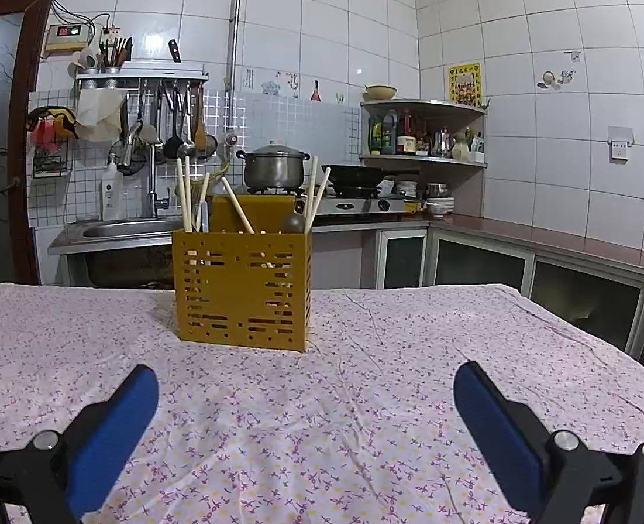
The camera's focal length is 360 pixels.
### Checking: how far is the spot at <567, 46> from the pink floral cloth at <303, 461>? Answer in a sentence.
The pink floral cloth at <303, 461> lies at a distance from the spot at <567, 46> of about 82.8 inches.

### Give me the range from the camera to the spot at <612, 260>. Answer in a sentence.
The spot at <612, 260> is at a depth of 36.4 inches.

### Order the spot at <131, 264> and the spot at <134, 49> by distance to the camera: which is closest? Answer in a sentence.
Weighing the spot at <131, 264> against the spot at <134, 49> for camera distance, the nearer is the spot at <131, 264>.

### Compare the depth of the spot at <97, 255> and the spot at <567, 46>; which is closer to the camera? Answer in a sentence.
Looking at the spot at <97, 255> and the spot at <567, 46>, the camera sits closer to the spot at <97, 255>.

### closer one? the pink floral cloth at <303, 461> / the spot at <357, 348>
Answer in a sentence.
Between the pink floral cloth at <303, 461> and the spot at <357, 348>, the one more in the foreground is the pink floral cloth at <303, 461>.

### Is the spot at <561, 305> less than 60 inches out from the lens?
Yes.

